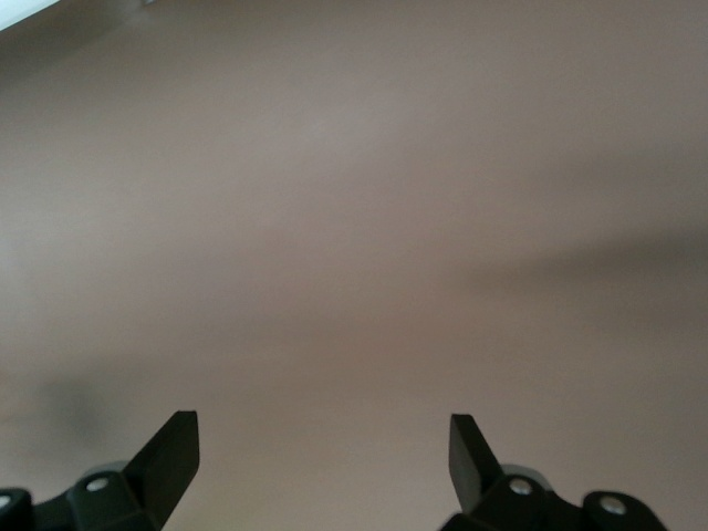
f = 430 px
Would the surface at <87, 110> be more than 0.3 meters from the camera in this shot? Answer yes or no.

Yes

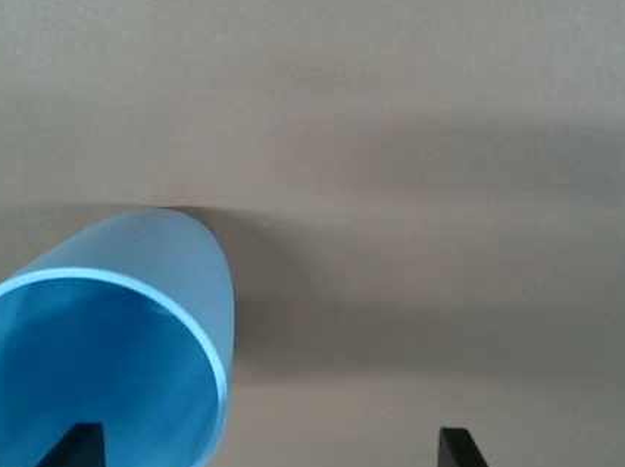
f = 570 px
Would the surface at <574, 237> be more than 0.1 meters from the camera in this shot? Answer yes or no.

Yes

